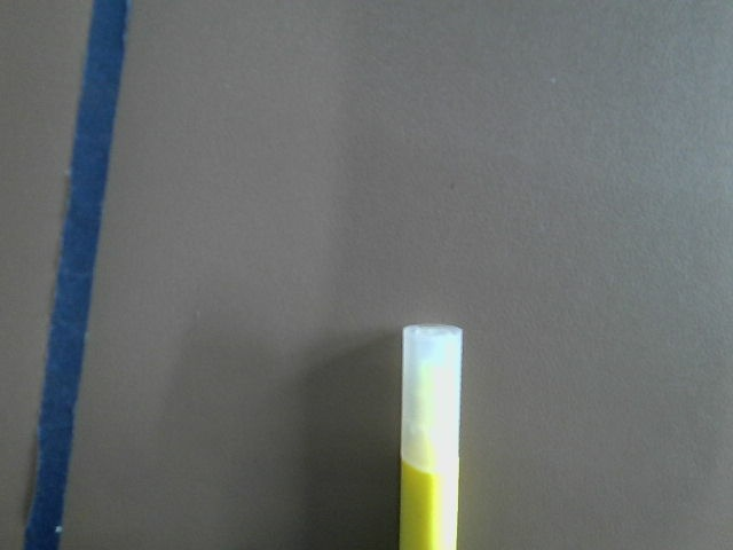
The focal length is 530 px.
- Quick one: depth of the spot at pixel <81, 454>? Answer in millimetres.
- 149 millimetres
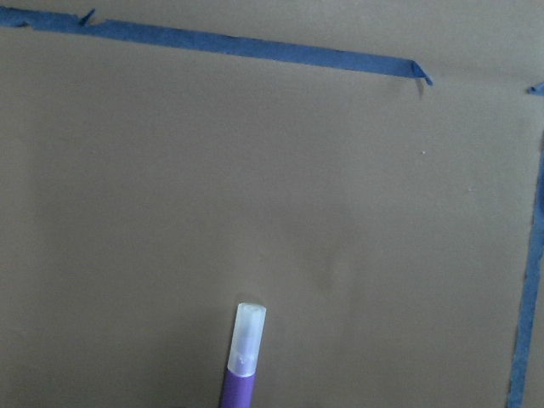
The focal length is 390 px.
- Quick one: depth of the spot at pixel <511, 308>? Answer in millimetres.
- 236 millimetres
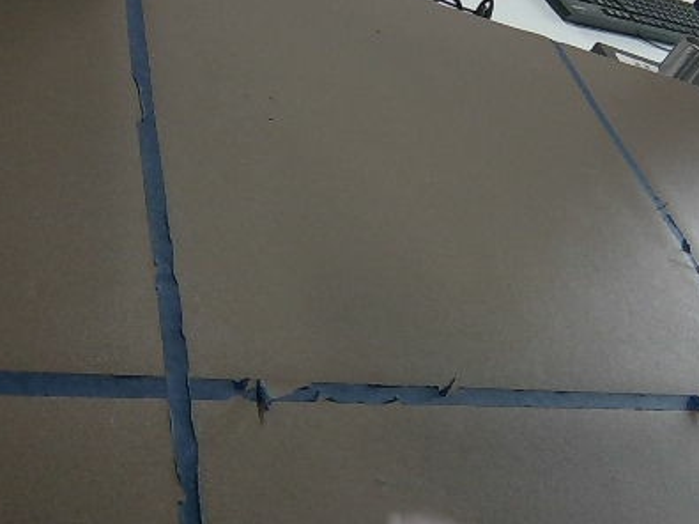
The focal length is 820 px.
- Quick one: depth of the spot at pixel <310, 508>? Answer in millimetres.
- 324 millimetres
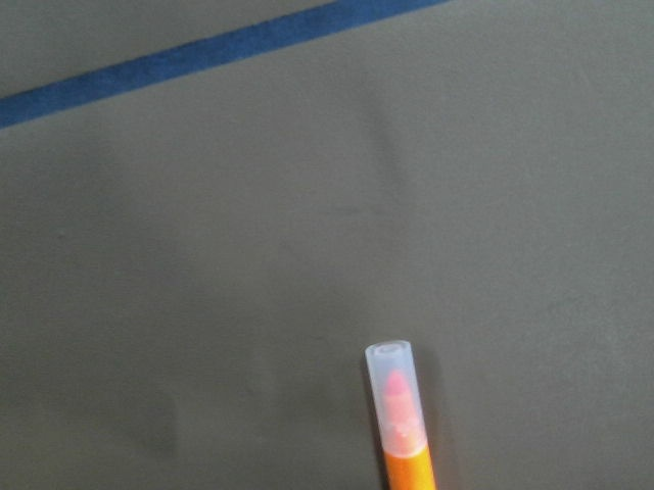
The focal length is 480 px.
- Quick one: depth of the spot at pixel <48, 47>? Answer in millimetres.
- 163 millimetres
